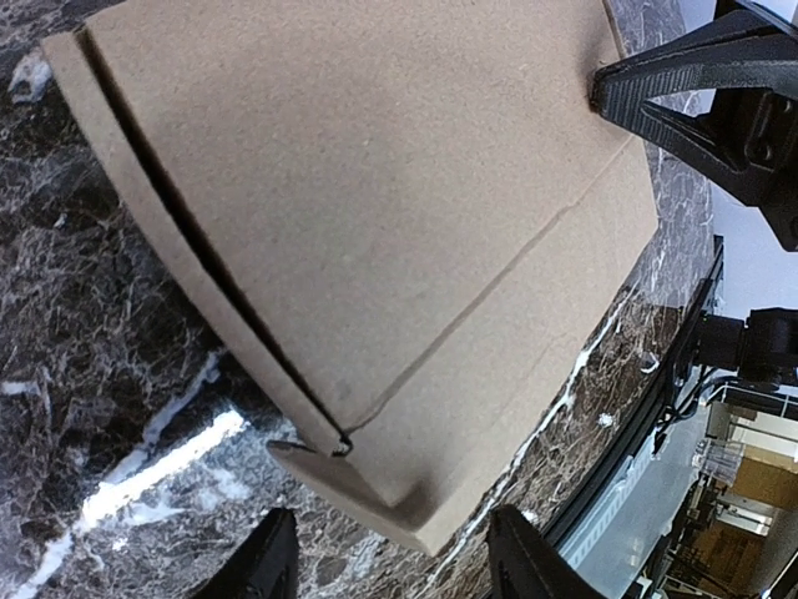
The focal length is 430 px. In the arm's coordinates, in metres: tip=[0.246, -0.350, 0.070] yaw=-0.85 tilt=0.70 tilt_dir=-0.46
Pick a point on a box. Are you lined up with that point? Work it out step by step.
Box: at (383, 190)
Spot straight below the gripper: (394, 524)
Gap right in the picture ≈ -0.001 m
Gap up in the picture ≈ 0.076 m
Picture right, in the arm's axes = (cos(yaw), sin(yaw)) = (cos(-0.85), sin(-0.85)) = (0.660, -0.751)
Picture up, in the arm's axes = (-sin(yaw), cos(yaw)) = (0.751, 0.660)
Move = gap right × picture right + gap up × picture up = -0.001 × (0.660, -0.751) + 0.076 × (0.751, 0.660) = (0.056, 0.051) m
Target = tip + move = (0.246, -0.350) + (0.056, 0.051) = (0.302, -0.299) m
Length of the move = √(0.056² + 0.051²) = 0.076 m
Lined up (within 0.02 m)? 0.076 ≥ 0.02, so no
